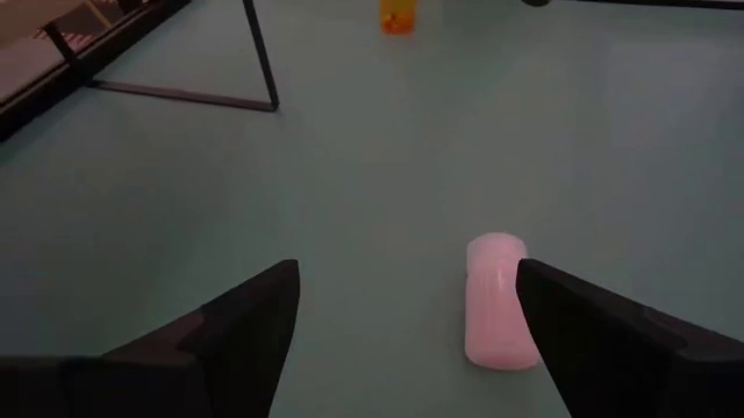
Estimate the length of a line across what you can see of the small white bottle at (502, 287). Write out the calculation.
Actual size ≈ 6.8 cm
Edge pixels: (502, 232), (502, 369)
Size in the image = 369 − 232 = 137 px
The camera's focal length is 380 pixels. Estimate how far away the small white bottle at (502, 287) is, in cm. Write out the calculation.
Depth = focal length × actual size / size in the image = 380 × 6.8 / 137 = 18.9 cm
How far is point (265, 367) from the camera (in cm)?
8.3
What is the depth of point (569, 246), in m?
0.23
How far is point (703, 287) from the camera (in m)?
0.21
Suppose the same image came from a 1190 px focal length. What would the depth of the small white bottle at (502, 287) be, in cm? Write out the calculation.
Depth = focal length × actual size / size in the image = 1190 × 6.8 / 137 = 59.1 cm
